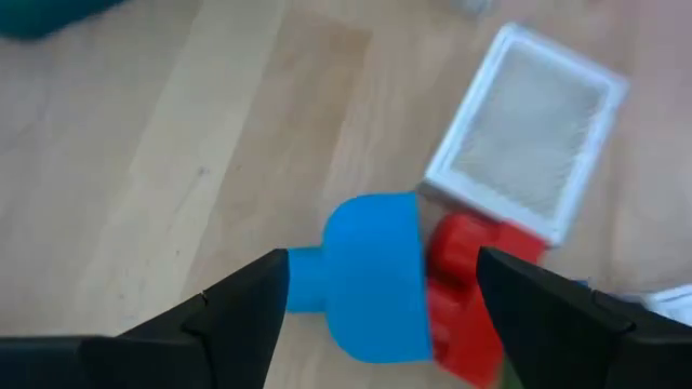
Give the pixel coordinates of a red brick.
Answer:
(470, 286)

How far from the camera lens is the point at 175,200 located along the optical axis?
6.60 inches

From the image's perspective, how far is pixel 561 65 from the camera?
0.168 meters

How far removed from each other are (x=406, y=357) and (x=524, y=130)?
113mm

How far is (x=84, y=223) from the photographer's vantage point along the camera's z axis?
6.46 inches

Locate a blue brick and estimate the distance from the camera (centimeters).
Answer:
(374, 277), 12.4 centimeters

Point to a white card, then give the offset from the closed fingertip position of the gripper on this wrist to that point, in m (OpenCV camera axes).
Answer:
(528,129), offset (0.073, -0.051, 0.051)

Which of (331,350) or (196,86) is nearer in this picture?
(331,350)

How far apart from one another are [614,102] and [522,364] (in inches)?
5.75

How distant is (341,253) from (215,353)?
6.8 centimetres

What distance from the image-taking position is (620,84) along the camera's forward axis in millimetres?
167

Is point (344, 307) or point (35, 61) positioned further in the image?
point (35, 61)

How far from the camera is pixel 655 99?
18.4cm

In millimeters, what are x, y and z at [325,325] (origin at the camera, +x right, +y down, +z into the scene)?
(-10, 58, 159)

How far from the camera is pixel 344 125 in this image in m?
0.178

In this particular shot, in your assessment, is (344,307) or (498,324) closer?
(498,324)

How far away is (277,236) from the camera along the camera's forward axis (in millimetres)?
166

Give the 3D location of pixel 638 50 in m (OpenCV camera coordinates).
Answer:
(0.159, -0.081, 0.190)

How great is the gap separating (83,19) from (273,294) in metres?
0.196

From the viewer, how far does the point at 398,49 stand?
0.187 m
